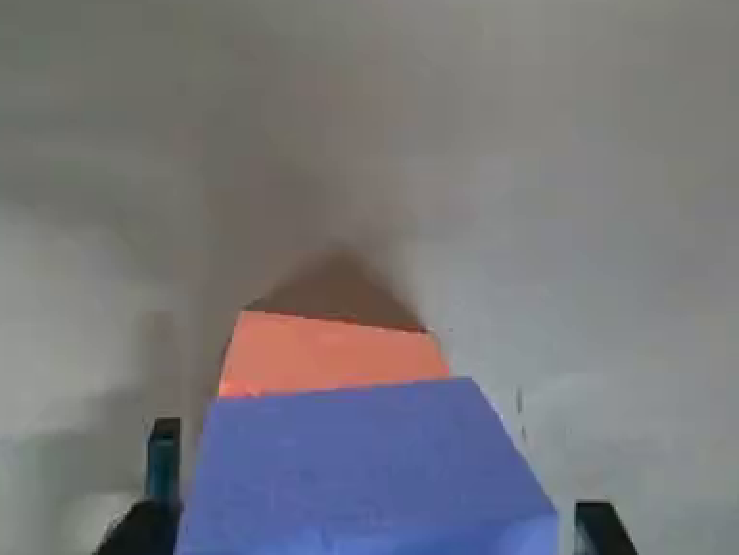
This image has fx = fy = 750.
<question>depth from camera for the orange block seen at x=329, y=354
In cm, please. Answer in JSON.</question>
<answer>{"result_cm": 20.3}</answer>
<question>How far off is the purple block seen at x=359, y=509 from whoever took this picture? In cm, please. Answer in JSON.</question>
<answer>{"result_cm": 12.0}</answer>
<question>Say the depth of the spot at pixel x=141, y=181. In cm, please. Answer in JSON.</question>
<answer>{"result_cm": 21.5}</answer>
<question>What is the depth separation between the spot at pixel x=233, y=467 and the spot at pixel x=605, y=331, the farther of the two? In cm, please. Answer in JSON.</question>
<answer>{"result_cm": 10.5}</answer>
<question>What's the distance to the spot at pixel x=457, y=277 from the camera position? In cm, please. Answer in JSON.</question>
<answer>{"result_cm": 23.1}</answer>
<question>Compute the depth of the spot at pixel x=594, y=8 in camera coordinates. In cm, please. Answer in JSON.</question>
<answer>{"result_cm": 21.6}</answer>
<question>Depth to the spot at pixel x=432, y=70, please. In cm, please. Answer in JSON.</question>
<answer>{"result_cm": 21.6}</answer>
